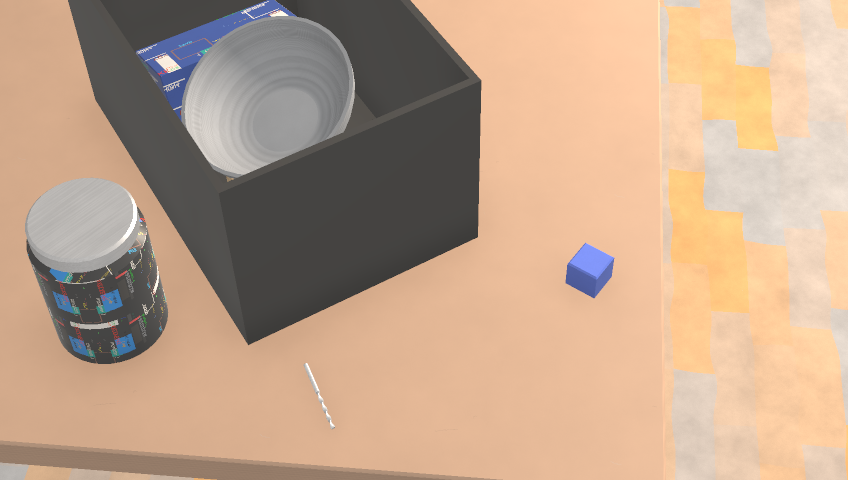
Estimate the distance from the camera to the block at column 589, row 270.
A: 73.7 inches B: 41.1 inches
B

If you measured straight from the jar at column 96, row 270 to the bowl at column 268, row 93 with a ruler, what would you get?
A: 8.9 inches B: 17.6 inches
A

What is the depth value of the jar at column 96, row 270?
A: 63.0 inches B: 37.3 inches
B

